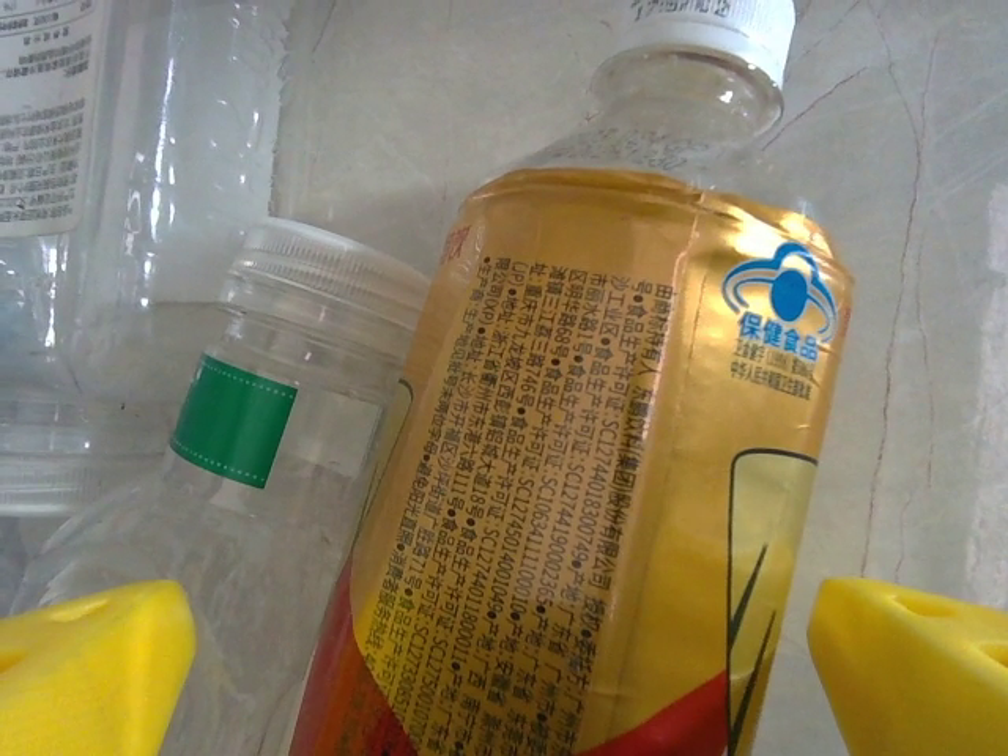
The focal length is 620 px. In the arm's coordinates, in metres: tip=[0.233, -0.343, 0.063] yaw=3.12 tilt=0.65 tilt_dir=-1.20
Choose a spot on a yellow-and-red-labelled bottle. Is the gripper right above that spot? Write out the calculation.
Yellow-and-red-labelled bottle: pixel (630, 441)
Where the gripper would land: (500, 614)
Offset right in the picture ~ 0.021 m
Offset up in the picture ~ 0.024 m
Picture right, in the arm's axes = (cos(yaw), sin(yaw)) = (cos(3.12), sin(3.12)) = (-1.000, 0.022)
Picture up, in the arm's axes = (-sin(yaw), cos(yaw)) = (-0.022, -1.000)
Move = offset right * picture right + offset up * picture up = 0.021 * (-1.000, 0.022) + 0.024 * (-0.022, -1.000) = (-0.022, -0.024) m
Goal = tip + move = (0.233, -0.343) + (-0.022, -0.024) = (0.211, -0.367) m
Distance to move = sqrt((-0.022)**2 + (-0.024)**2) = 0.033 m
Lined up (within 0.02 m)? 0.033 >= 0.02, so no
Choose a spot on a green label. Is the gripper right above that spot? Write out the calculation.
Green label: pixel (237, 426)
Where the gripper would land: (500, 614)
Offset right in the picture ~ -0.046 m
Offset up in the picture ~ 0.029 m
Picture right, in the arm's axes = (cos(yaw), sin(yaw)) = (cos(3.12), sin(3.12)) = (-1.000, 0.022)
Picture up, in the arm's axes = (-sin(yaw), cos(yaw)) = (-0.022, -1.000)
Move = offset right * picture right + offset up * picture up = -0.046 * (-1.000, 0.022) + 0.029 * (-0.022, -1.000) = (0.045, -0.030) m
Goal = tip + move = (0.233, -0.343) + (0.045, -0.030) = (0.278, -0.373) m
Distance to move = sqrt(0.045**2 + (-0.030)**2) = 0.054 m
Lined up (within 0.02 m)? 0.054 >= 0.02, so no
